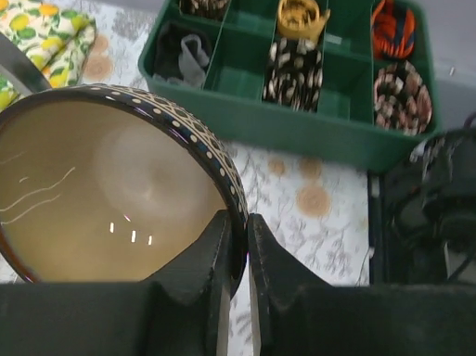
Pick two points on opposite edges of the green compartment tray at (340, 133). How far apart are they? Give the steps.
Real span ≈ 30.4 cm
Edges: (153, 26), (436, 99)
Span in the image = √((436 − 153)² + (99 − 26)²) = 292 px
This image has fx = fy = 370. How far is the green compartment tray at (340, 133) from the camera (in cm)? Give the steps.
Distance from the camera = focal length × real span / span in the image = 370 × 30.4 / 292 = 38.5 cm
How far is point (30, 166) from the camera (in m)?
0.150
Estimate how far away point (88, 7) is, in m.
0.482
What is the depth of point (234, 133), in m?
0.402
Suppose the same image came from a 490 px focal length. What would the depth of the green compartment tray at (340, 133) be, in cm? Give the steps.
Distance from the camera = focal length × real span / span in the image = 490 × 30.4 / 292 = 51.0 cm
